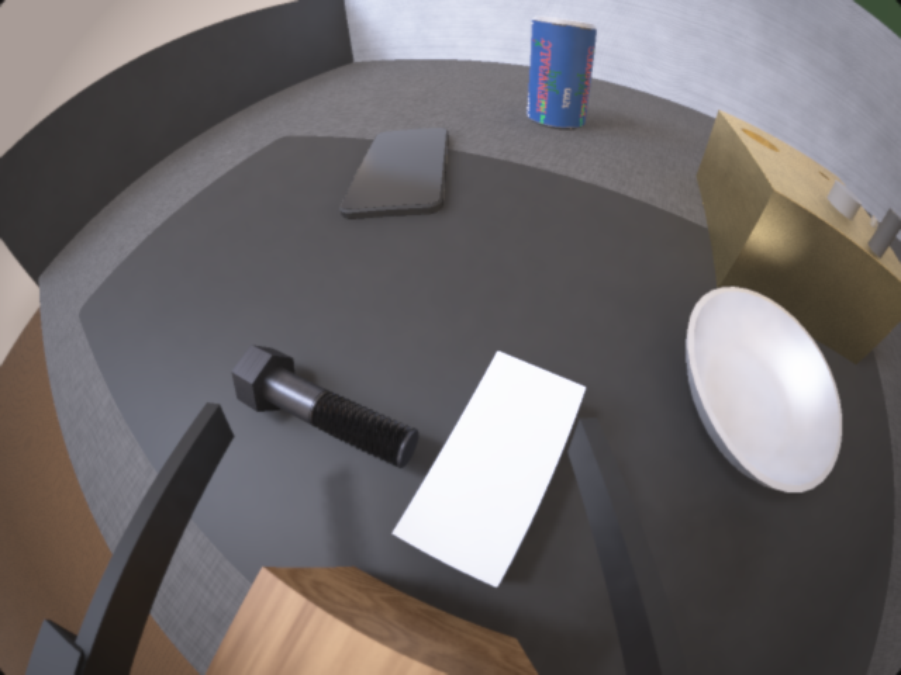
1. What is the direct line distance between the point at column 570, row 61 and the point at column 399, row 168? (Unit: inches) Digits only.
8.0
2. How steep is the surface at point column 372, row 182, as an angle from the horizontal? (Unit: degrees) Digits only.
0
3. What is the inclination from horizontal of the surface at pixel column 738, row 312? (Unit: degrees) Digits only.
55
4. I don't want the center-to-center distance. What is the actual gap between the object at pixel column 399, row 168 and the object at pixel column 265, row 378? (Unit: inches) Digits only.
4.4
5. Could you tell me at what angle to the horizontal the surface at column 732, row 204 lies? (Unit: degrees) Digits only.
90
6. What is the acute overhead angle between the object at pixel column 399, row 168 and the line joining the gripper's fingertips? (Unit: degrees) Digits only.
89
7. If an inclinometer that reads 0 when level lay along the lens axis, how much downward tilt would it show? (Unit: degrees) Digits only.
54
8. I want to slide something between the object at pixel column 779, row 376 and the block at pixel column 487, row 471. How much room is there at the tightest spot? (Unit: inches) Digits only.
1.8
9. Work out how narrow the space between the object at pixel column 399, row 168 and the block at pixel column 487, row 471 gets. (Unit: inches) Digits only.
4.9
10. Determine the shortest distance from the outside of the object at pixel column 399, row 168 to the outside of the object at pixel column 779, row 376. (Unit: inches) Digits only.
6.3
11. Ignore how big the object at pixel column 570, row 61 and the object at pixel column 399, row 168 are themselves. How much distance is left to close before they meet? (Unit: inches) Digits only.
3.9
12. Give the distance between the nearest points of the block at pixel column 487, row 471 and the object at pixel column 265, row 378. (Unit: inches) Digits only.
0.5
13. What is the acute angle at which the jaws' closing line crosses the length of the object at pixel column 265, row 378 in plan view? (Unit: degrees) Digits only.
23
